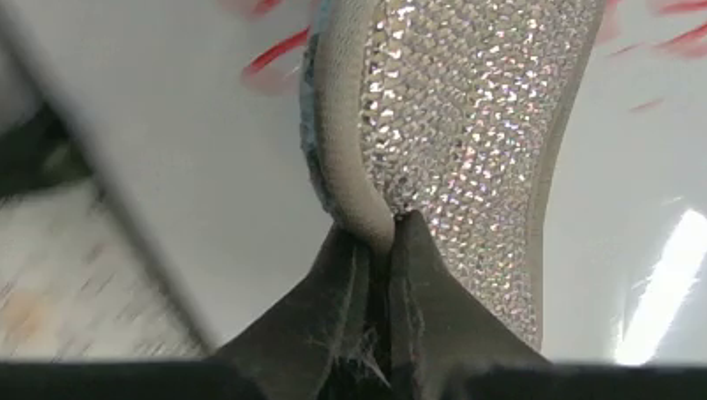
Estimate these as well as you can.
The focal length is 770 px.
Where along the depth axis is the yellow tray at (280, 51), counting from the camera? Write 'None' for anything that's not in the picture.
None
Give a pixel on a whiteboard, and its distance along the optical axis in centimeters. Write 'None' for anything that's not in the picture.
(89, 37), 20.3 centimetres
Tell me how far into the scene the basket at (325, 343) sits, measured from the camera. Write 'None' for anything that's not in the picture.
None
